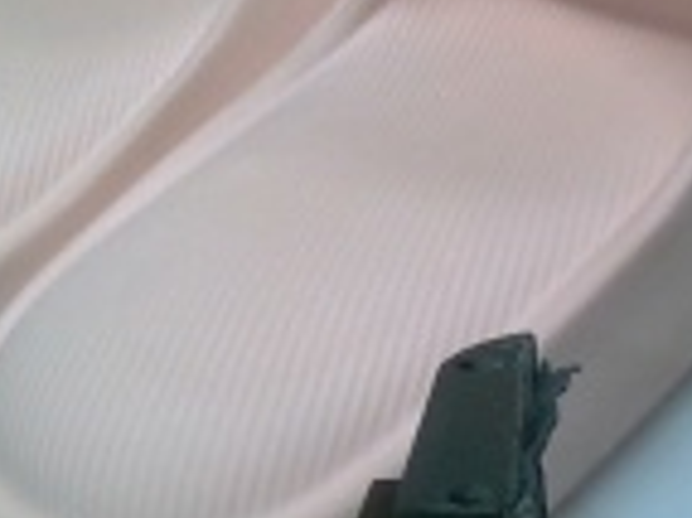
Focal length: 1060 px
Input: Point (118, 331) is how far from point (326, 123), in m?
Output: roughly 0.052 m
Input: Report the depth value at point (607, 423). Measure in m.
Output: roughly 0.146 m
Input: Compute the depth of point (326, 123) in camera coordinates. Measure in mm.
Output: roughly 199 mm
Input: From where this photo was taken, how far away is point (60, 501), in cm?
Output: roughly 16.4 cm
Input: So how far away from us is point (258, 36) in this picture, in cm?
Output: roughly 22.0 cm
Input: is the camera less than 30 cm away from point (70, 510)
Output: yes
